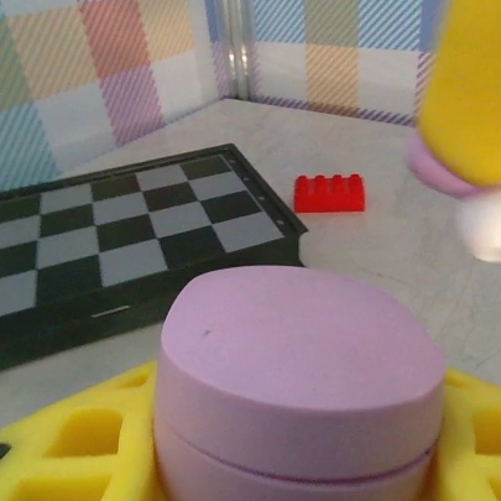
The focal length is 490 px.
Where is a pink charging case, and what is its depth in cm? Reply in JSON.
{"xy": [301, 379], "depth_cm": 5.3}
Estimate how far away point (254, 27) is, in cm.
76.6
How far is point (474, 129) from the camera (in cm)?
6.6
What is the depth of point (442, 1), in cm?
60.1
